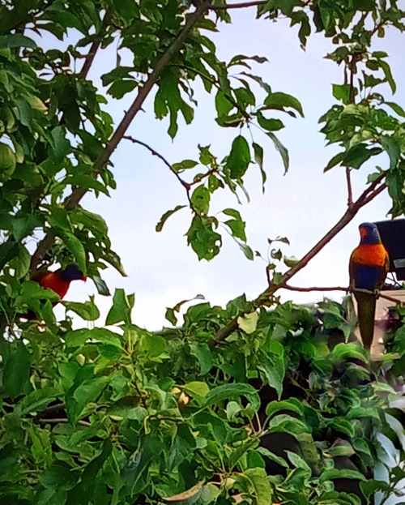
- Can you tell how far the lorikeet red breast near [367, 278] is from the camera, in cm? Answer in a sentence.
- The lorikeet red breast near [367, 278] lies at roughly 216.4 centimeters from the camera.
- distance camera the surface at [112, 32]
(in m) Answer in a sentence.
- The surface at [112, 32] appears at a camera distance of 1.835 meters.
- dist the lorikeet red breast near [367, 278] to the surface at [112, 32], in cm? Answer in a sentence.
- The real-world distance between the lorikeet red breast near [367, 278] and the surface at [112, 32] is approximately 77.0 centimeters.
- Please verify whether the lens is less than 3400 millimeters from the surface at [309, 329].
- yes
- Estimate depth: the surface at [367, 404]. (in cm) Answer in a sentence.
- The surface at [367, 404] is at a depth of 218.6 centimeters.
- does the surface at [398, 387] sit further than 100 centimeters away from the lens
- yes
